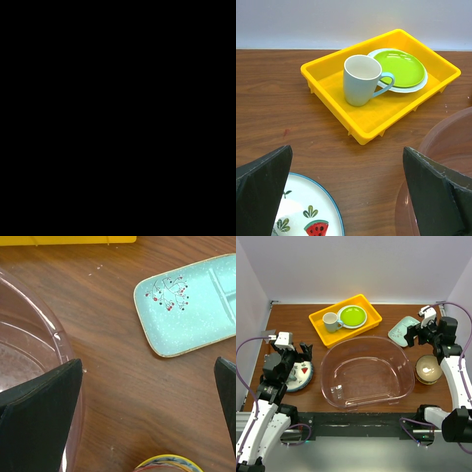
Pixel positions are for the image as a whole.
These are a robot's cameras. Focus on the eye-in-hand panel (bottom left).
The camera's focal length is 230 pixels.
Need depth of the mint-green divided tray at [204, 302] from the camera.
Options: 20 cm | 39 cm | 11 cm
39 cm
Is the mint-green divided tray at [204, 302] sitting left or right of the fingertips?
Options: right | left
right
